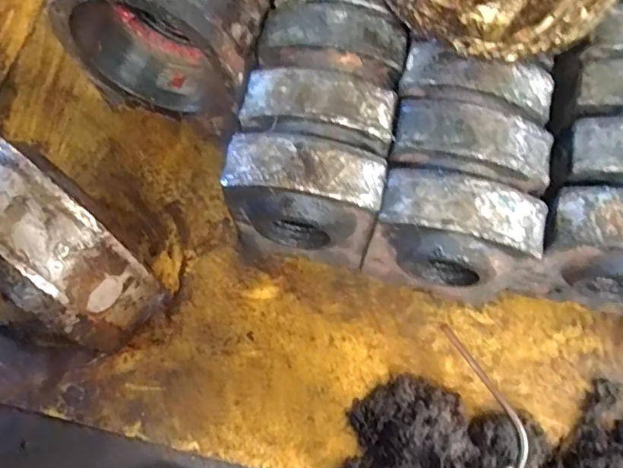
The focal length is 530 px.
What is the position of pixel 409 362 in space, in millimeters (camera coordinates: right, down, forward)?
(117, 152, 630)

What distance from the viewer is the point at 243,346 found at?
2.083 feet

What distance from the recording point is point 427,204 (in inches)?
19.69

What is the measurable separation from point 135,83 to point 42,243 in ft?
1.068

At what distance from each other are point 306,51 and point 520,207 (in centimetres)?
27.7

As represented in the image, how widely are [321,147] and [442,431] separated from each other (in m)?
0.331

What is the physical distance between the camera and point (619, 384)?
61.7 cm

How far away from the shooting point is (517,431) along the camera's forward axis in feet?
1.900

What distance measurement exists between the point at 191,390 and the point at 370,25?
0.461 metres

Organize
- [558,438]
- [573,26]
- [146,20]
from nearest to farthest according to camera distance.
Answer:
1. [573,26]
2. [558,438]
3. [146,20]

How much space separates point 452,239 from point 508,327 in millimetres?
210

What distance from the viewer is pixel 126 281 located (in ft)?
1.653

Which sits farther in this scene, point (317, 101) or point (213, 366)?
point (213, 366)

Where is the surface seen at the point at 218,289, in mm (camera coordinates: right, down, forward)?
(-117, 69, 663)

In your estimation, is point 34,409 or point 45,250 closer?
point 45,250

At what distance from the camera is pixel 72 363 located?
0.626 meters

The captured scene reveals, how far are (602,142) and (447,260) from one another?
0.199 metres

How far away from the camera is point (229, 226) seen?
0.690 m

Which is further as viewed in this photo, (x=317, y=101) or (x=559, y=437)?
(x=559, y=437)

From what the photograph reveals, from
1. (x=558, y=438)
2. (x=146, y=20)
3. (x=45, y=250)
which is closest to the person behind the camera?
(x=45, y=250)

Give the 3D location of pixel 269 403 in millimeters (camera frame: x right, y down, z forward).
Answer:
(-49, 196, 611)

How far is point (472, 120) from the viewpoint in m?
0.528

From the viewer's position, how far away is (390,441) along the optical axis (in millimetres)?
582
